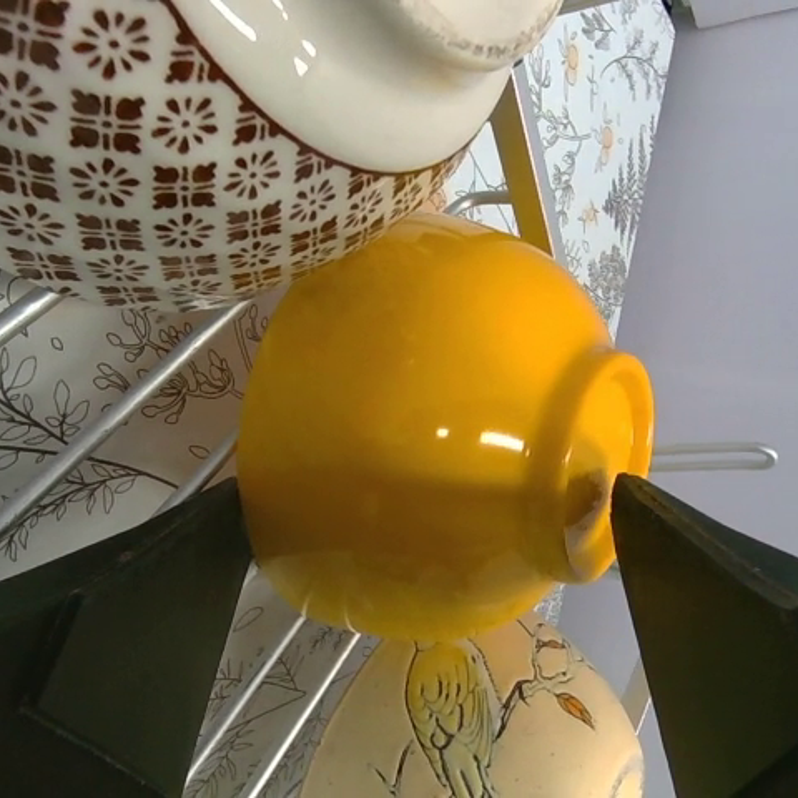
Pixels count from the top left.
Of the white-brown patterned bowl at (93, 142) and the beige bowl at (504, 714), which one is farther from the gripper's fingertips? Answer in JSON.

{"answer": "white-brown patterned bowl"}

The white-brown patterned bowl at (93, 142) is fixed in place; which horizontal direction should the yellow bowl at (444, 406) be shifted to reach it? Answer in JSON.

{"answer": "left"}

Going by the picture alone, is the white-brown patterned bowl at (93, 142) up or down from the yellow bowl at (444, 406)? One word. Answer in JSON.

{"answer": "up"}

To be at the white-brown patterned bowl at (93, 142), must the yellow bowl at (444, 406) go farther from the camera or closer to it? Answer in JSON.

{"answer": "closer"}

